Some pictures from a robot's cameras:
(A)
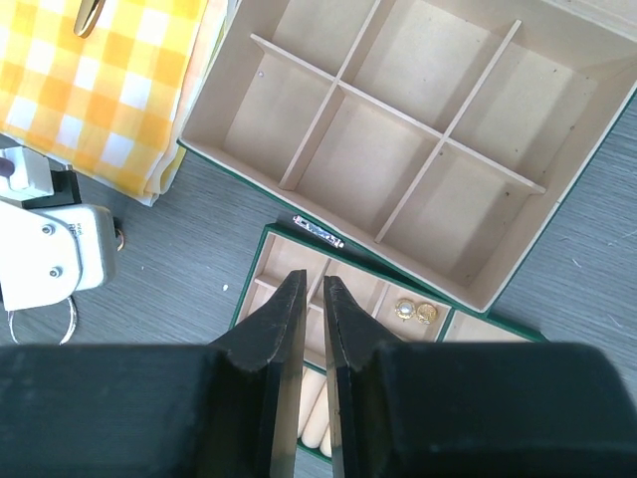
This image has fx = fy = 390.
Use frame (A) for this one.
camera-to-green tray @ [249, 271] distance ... 321mm
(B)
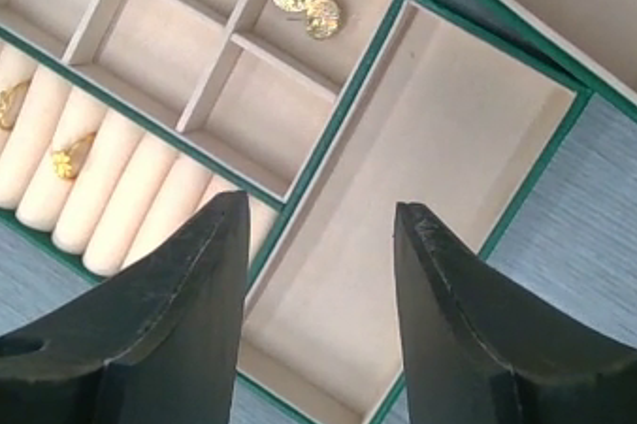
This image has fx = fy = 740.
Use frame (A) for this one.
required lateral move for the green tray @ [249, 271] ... left
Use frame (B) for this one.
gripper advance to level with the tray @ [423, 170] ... 76mm
